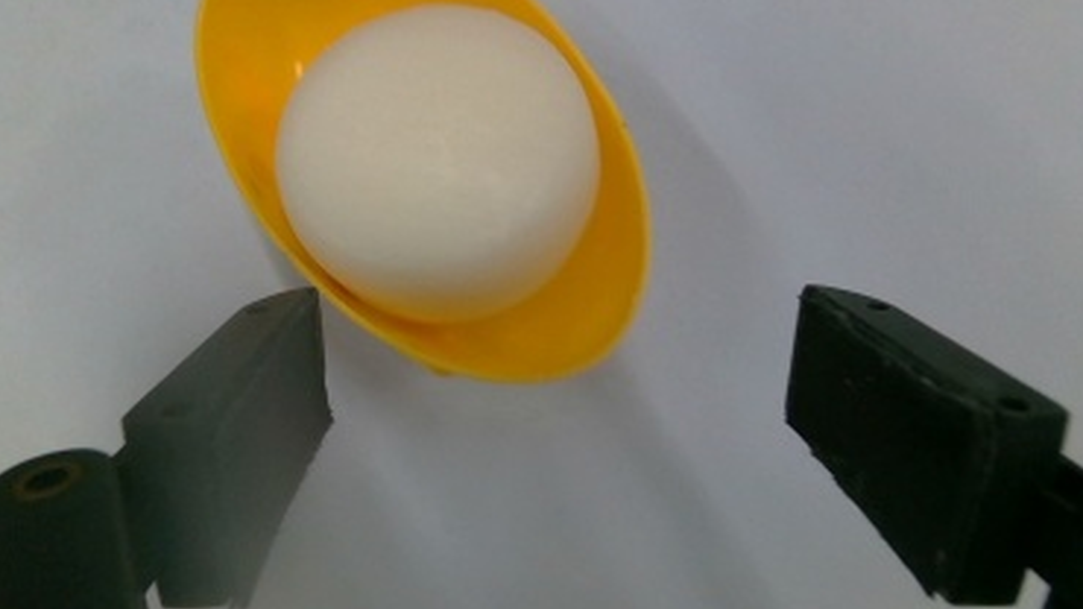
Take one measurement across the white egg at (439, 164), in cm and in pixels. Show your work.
True size: about 6.6 cm
Endpoints: (439, 7), (439, 320)
Size in pixels = 320 - 7 = 313 px
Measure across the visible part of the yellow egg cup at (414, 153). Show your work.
True size: about 7.9 cm
Endpoints: (299, 270), (549, 19)
Size in pixels = sqrt((549 - 299)^2 + (270 - 19)^2) = 354 px
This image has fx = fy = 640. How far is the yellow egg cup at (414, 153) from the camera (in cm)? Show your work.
Distance = focal length * true size / size in pixels = 640 * 7.9 / 354 = 14.3 cm
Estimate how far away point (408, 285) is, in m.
0.127
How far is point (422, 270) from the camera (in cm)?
12.5
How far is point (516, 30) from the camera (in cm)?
13.5
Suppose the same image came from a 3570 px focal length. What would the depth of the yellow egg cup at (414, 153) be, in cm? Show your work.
Distance = focal length * true size / size in pixels = 3570 * 7.9 / 354 = 79.7 cm
